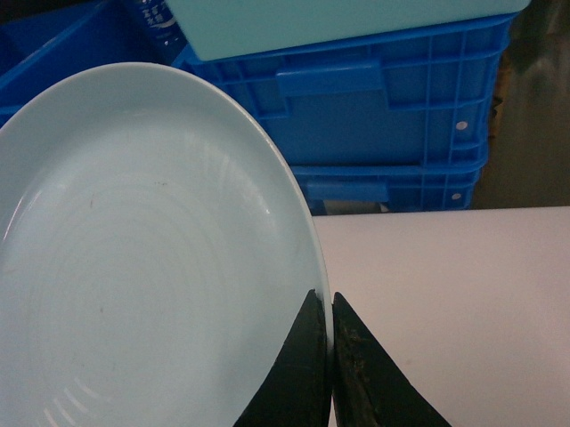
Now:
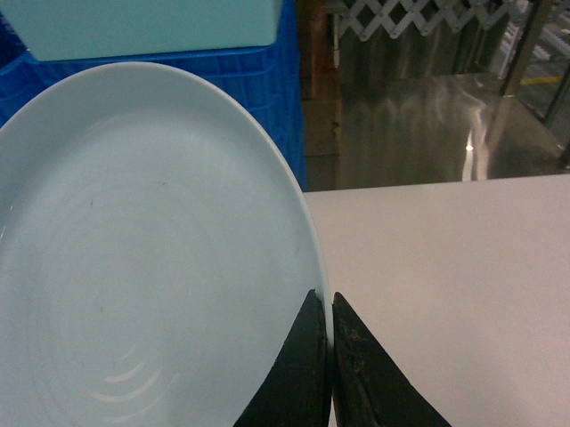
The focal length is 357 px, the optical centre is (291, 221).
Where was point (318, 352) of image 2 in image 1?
on the gripper
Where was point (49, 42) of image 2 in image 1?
[216, 37]
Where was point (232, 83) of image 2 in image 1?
[444, 71]
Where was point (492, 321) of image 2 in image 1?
out of view
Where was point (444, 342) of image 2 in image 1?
out of view
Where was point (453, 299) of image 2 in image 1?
out of view
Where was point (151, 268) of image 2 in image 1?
moved
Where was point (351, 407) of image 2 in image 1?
on the gripper
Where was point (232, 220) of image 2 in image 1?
moved
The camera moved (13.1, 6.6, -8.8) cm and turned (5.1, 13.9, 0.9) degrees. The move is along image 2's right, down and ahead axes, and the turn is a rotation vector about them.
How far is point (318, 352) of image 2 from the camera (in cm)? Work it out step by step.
Same point in image 1: it moves with the camera, so can't triangulate
Depth by eye ≈ 7.5 cm
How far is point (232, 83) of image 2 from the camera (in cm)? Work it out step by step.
Same point in image 1: (444, 71)
Lens distortion: small
With the camera's turn undone = (444, 71) rotated by (-5.1, -13.9, -0.9) degrees = (344, 114)
Parallax in x = 344 - 232 = 112 px
Pixels from centre = 344 - 291 = 53 px
Depth = (focal length · move right - pixels from centre · move ahead) / parallax = (357 · 13.1 - 53 · (-8.8)) / 112 = (4676.7 - (-466.4)) / 112 = 5143.1 / 112 = 45.9 cm
